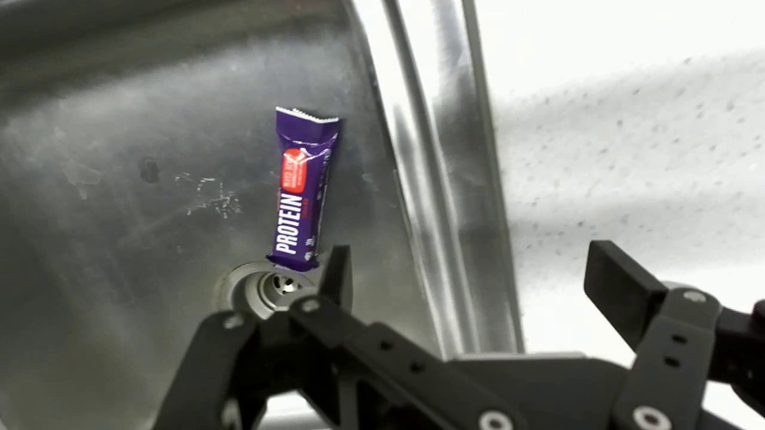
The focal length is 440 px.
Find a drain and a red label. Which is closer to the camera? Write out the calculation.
Drain: at (259, 290), depth ≈ 46.9 cm
Red label: at (293, 166), depth ≈ 35.3 cm
Depths: 35.3 < 46.9
Closer to the camera: red label
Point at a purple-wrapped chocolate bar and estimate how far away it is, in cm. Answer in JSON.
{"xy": [306, 133], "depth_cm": 34.3}
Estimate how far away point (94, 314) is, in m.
0.439
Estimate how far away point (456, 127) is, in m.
0.214
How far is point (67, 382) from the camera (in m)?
0.407
